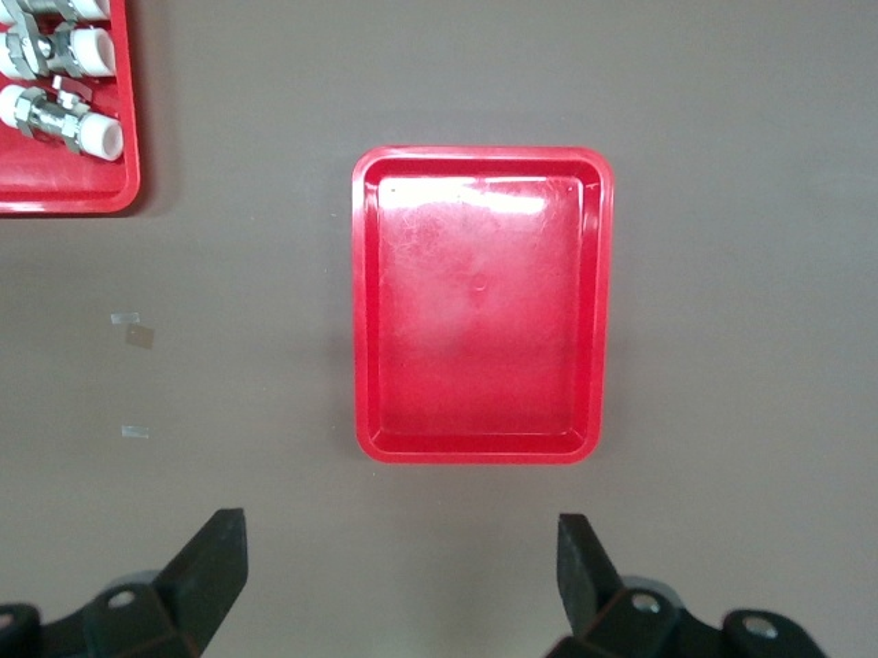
Operator: I'm trying to aim at the plain red tray seen at (x=480, y=302) — tell me the sideways and up/down shift. Measure in centimeters. Answer in JSON. Count right and up as positive.
Robot: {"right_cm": 5.6, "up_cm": 4.3}
Operator: Compute the distance along the gripper's forward axis from the finger tips to the plain red tray seen at (x=480, y=302). Measure in centimeters. Answer in JSON.
Robot: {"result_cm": 42.2}
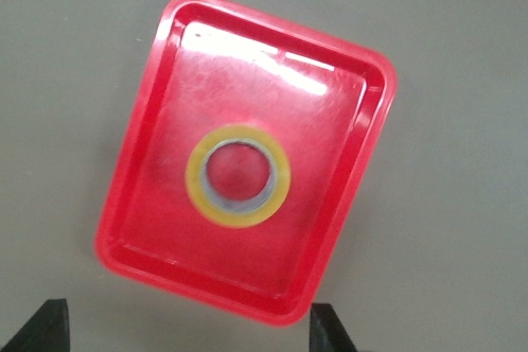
Operator: Compute the distance along the gripper's forward axis from the finger tips to the tray seen at (x=186, y=268). Measure in centimeters. Answer in JSON.
Robot: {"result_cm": 33.4}
